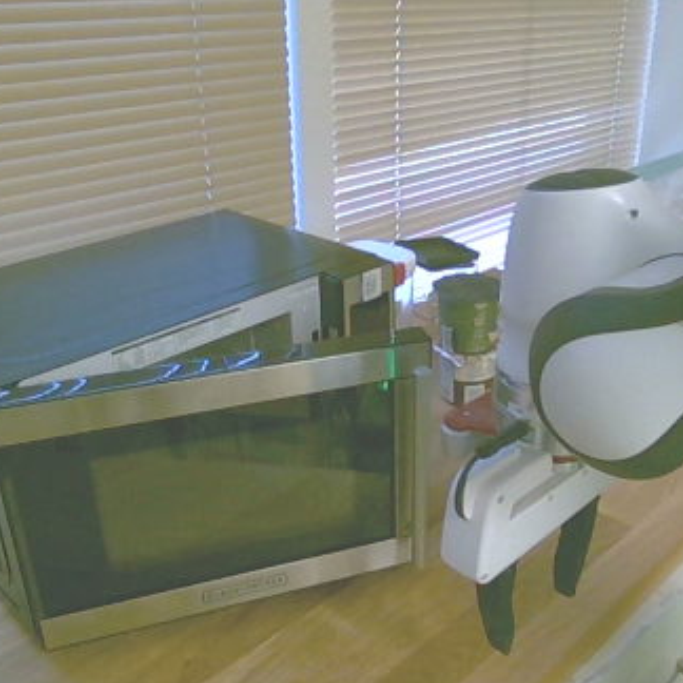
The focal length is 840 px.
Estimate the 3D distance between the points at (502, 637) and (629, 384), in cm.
29.3
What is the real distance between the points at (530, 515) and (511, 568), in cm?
4.5
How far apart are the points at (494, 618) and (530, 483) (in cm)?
12.3
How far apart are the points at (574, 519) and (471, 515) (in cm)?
15.5
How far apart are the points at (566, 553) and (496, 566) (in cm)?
13.9
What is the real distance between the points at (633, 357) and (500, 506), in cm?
17.4
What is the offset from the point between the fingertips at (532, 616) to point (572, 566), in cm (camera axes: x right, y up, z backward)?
3.3, 3.7, -1.0
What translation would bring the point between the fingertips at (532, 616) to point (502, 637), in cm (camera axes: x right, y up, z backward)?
-3.0, -0.1, 4.4
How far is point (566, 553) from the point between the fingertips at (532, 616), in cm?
5.6
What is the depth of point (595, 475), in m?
0.618
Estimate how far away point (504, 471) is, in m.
0.535
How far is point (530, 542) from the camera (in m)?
0.574
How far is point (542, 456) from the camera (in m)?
0.556
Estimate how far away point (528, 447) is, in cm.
55.4
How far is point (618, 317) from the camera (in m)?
0.400
